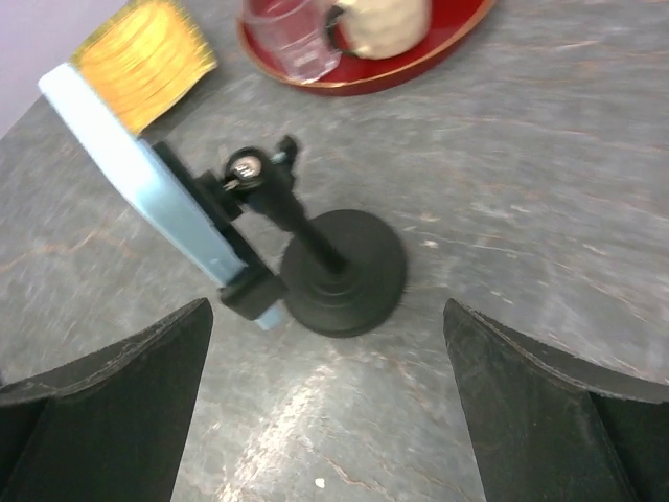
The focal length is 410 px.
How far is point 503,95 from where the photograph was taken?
1.224 feet

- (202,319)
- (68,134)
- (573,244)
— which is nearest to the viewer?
(202,319)

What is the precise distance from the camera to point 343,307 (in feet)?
1.07

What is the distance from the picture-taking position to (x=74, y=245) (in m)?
0.46

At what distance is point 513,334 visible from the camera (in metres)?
0.11

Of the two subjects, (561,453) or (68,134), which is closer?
(561,453)

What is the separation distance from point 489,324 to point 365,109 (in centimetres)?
34.1

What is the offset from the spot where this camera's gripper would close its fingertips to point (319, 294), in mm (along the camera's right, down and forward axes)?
(-9, 14, 186)

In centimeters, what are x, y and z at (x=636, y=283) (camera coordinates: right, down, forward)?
(21.6, 2.3, 28.8)

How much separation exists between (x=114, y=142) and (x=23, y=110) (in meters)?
0.66

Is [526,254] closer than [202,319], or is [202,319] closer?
[202,319]

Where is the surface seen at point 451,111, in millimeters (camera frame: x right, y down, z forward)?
(111, -132, 383)

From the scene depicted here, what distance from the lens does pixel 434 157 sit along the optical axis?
0.37 meters

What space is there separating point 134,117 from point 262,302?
393 millimetres

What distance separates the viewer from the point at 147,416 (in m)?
0.10

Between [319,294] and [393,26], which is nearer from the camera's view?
[319,294]

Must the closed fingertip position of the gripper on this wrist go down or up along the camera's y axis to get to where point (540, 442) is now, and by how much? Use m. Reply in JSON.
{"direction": "down", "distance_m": 0.017}

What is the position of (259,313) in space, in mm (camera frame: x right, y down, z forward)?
(-33, 28, 185)

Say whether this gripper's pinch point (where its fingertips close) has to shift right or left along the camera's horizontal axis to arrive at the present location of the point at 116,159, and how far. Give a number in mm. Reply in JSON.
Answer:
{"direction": "left", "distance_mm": 61}

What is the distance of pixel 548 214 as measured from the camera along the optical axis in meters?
0.32

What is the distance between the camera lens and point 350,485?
293mm

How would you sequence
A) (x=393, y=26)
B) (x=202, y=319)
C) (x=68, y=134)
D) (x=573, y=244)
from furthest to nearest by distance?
1. (x=68, y=134)
2. (x=393, y=26)
3. (x=573, y=244)
4. (x=202, y=319)

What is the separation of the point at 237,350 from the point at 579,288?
277 mm

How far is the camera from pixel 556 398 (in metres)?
0.07

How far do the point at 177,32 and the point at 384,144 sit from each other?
0.33m

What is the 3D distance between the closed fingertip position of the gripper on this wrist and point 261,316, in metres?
0.07

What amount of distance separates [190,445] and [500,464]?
1.000ft
